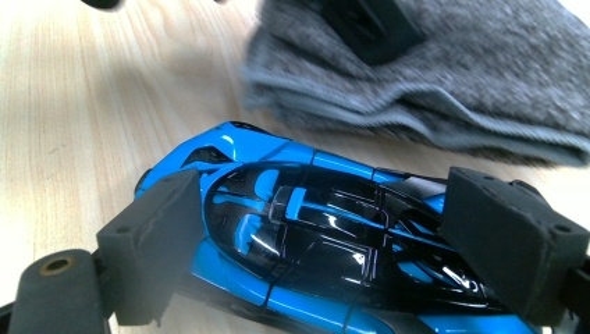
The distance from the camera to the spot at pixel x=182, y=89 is 17 centimeters.
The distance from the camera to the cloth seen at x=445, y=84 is 12 centimeters.
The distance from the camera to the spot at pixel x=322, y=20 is 12 centimeters.
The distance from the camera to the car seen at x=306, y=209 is 10 centimeters.
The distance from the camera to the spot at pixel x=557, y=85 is 11 centimeters.
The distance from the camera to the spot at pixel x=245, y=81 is 18 centimeters.
